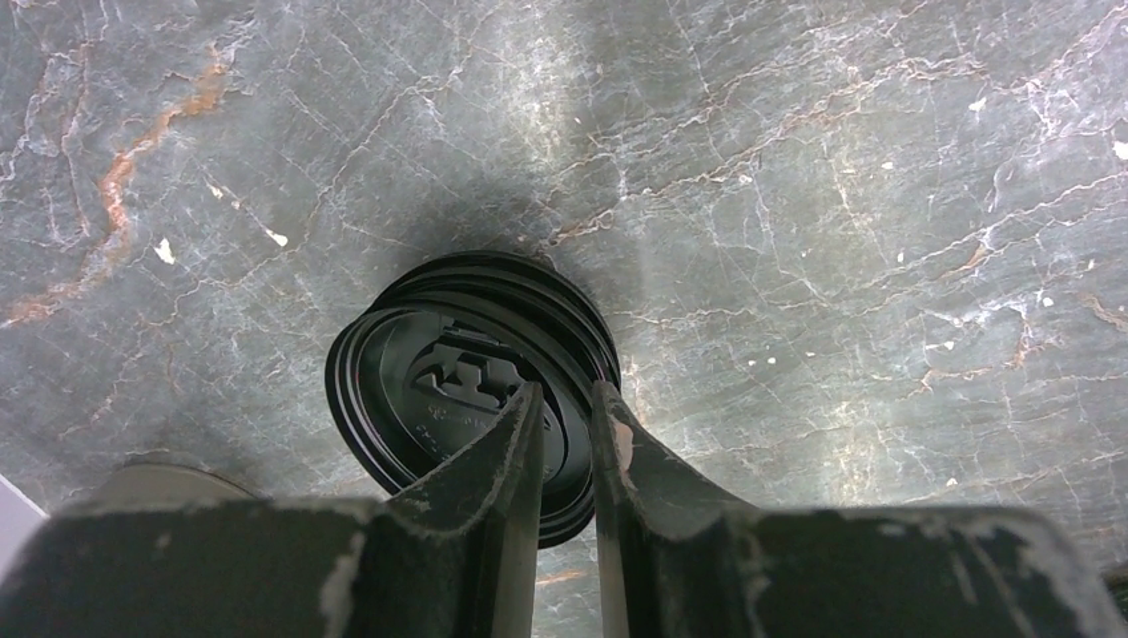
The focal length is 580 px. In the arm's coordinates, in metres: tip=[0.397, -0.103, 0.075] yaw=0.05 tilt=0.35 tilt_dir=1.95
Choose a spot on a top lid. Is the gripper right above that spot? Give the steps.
Top lid: pixel (426, 386)
Spot straight below the gripper: (576, 338)
Offset right in the picture ≈ -0.047 m
Offset up in the picture ≈ -0.019 m
Picture right, in the arm's axes = (cos(yaw), sin(yaw)) = (cos(0.05), sin(0.05)) = (0.999, 0.050)
Picture up, in the arm's axes = (-sin(yaw), cos(yaw)) = (-0.050, 0.999)
Move = offset right × picture right + offset up × picture up = -0.047 × (0.999, 0.050) + (-0.019) × (-0.050, 0.999) = (-0.046, -0.021) m
Target = tip + move = (0.397, -0.103) + (-0.046, -0.021) = (0.351, -0.124) m
Distance to move = √((-0.046)² + (-0.021)²) = 0.051 m
Lined up (within 0.02 m)? 0.051 ≥ 0.02, so no
